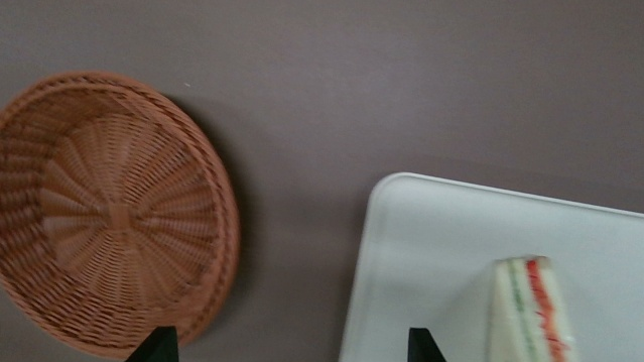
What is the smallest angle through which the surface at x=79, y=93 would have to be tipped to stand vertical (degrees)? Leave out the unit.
23

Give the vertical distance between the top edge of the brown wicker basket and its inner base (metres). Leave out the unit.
0.046

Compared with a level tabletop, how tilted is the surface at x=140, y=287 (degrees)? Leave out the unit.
0

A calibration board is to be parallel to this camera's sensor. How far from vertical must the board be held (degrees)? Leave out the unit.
79

